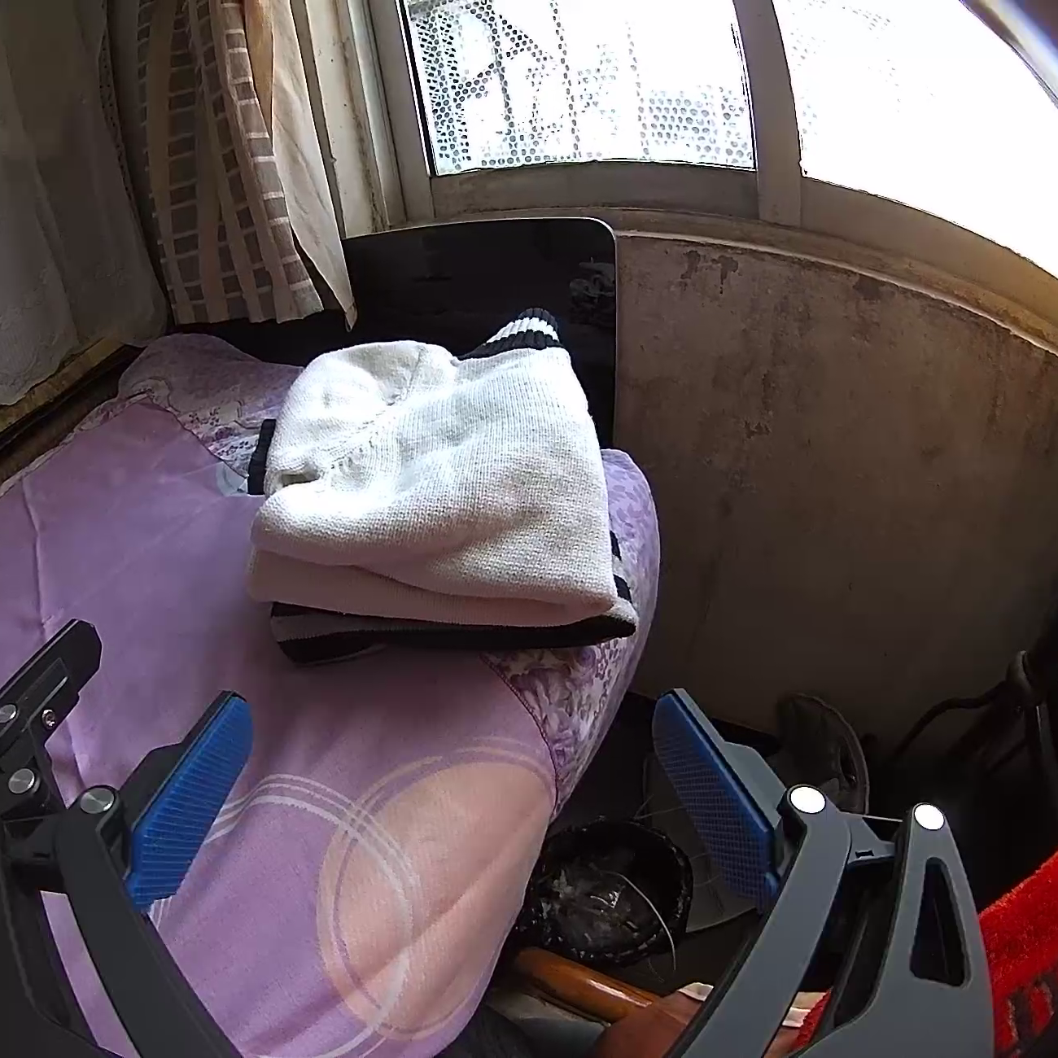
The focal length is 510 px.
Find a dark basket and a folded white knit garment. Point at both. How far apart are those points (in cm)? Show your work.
Dark basket: at (607, 888), depth ≈ 60.0 cm
Folded white knit garment: at (444, 497), depth ≈ 20.1 cm
Offset in the image plane ≈ 55.9 cm
Depth offset = 60.0 - 20.1 = 39.9 cm
Distance = √(offset in the image plane² + depth offset²) = √(55.9² + 39.9²) = 68.7 cm
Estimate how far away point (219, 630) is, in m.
0.285
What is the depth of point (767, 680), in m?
0.656
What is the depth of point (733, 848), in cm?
6.8
